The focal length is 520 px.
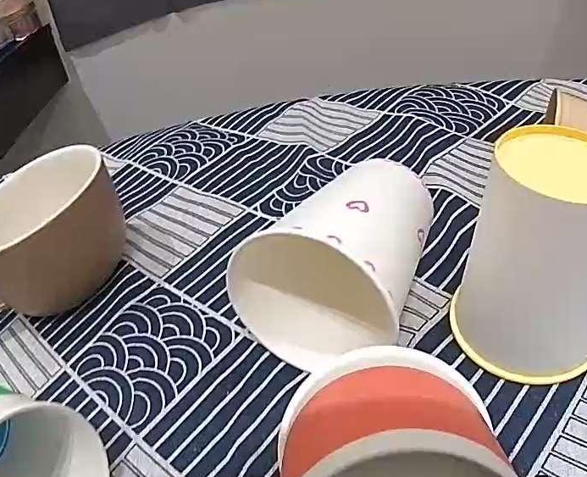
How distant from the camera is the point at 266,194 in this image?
0.349 meters

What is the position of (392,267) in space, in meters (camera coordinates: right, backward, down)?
(0.038, -0.197, 0.011)

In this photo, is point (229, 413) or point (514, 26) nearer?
point (229, 413)

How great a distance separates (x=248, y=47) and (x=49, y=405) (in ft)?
2.869

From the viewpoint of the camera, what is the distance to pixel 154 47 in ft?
3.087

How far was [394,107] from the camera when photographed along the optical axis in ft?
1.354

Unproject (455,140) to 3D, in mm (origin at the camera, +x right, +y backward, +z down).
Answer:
(112, -360, -74)

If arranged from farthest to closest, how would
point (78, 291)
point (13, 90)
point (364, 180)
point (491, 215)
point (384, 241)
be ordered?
1. point (13, 90)
2. point (78, 291)
3. point (364, 180)
4. point (384, 241)
5. point (491, 215)

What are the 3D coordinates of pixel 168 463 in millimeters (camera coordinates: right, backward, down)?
(-58, -208, 94)

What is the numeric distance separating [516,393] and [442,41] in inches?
33.73

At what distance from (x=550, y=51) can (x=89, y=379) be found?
98.1 centimetres

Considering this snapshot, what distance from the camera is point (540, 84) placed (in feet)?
1.391

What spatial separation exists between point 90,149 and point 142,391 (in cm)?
15.2

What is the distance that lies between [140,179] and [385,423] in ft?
1.177

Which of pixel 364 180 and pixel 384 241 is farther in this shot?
pixel 364 180

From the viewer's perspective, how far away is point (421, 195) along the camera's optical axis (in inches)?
9.66

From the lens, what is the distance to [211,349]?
254 millimetres

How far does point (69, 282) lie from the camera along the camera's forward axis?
0.915ft

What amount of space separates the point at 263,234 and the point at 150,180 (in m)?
0.236

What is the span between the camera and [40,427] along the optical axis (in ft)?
0.697

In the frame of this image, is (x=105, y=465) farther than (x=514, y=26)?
No

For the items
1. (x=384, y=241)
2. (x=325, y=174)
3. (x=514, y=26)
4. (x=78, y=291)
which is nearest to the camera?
(x=384, y=241)

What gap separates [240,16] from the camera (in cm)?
90.2
